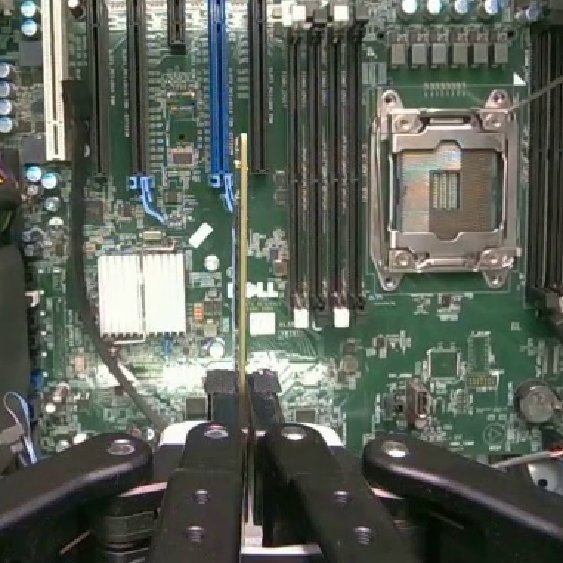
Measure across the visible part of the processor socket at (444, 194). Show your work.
Actual span ≈ 8.3 cm
Opposite edges: (444, 110), (444, 272)
Span in pixels = 272 - 110 = 162 px
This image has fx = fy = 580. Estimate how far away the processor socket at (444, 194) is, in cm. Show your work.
Depth = focal length * actual span / span in pixels = 580 * 8.3 / 162 = 29.7 cm
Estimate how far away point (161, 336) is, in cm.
30.7
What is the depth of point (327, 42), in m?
0.293
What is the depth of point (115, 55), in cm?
29.7
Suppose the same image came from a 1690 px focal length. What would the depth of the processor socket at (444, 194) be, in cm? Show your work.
Depth = focal length * actual span / span in pixels = 1690 * 8.3 / 162 = 86.6 cm
